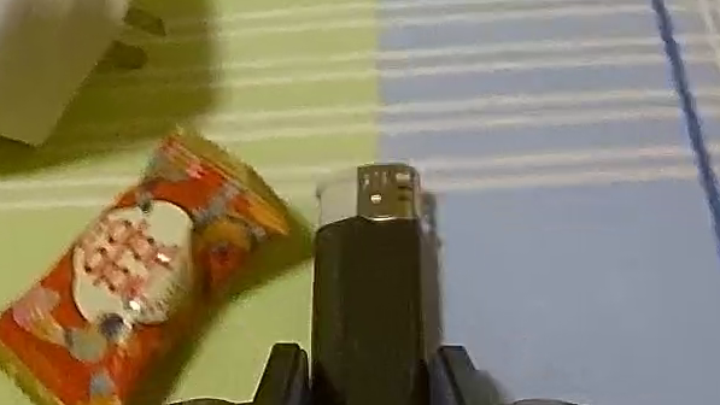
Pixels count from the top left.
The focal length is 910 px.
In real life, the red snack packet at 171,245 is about 6.7 cm long.
